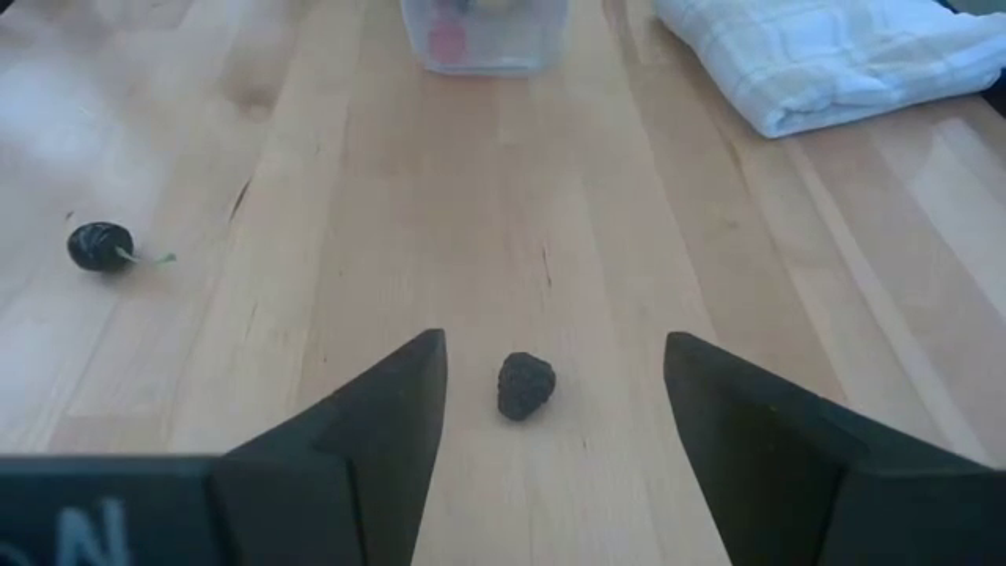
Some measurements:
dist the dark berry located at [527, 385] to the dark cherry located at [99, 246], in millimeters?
I get 210 mm.
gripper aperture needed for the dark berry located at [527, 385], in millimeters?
About 22 mm.
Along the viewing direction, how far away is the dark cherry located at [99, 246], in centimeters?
23.9 cm or so.
